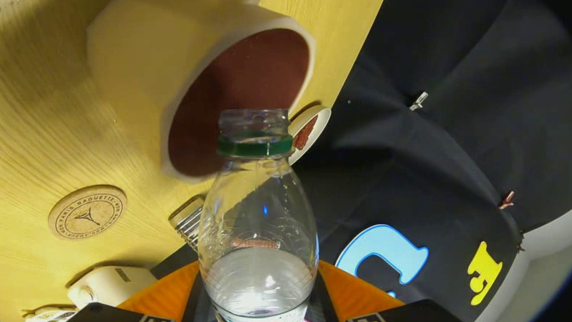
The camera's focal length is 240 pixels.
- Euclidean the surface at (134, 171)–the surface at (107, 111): 9.7 cm
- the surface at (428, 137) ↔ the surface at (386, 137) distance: 22.6 cm
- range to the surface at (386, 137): 91.9 cm
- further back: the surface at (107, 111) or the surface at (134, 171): the surface at (134, 171)
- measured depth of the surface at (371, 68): 93.3 cm
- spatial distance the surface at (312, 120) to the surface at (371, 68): 60.5 cm
